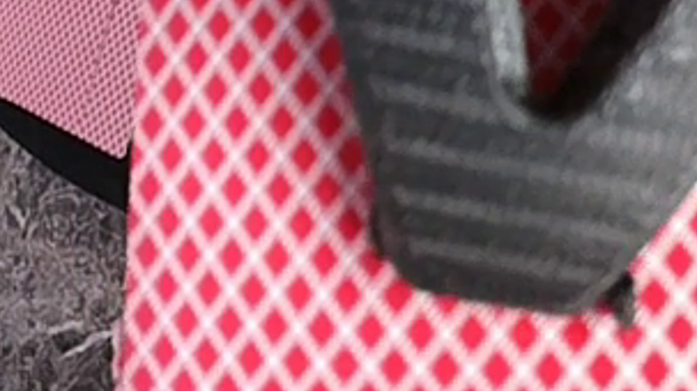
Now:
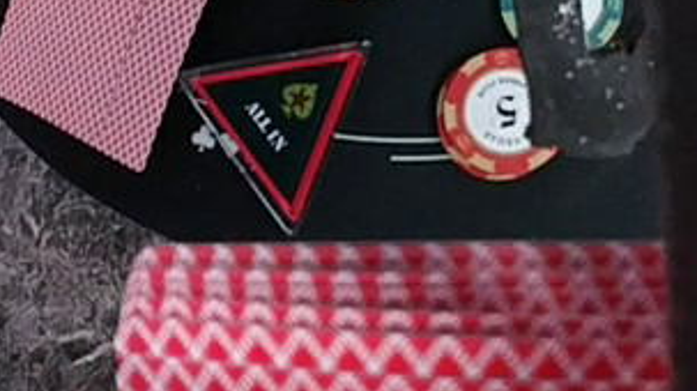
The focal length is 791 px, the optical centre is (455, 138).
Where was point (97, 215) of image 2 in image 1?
[82, 203]
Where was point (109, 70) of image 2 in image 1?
[87, 56]
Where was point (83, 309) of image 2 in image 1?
[72, 300]
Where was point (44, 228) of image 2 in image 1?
[30, 219]
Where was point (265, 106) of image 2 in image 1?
hidden
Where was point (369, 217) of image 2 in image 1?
hidden
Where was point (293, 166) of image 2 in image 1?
hidden
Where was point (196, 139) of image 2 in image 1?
hidden
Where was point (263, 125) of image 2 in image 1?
hidden
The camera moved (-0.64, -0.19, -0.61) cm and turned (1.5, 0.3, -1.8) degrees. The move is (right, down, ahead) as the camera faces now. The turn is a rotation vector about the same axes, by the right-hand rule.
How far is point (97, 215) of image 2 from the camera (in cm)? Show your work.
Same point in image 1: (82, 203)
Lens distortion: too large to triangulate
Depth by eye ~ 27.4 cm
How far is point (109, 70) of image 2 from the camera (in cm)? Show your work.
Same point in image 1: (87, 56)
Lens distortion: too large to triangulate
Depth by eye ~ 26.3 cm
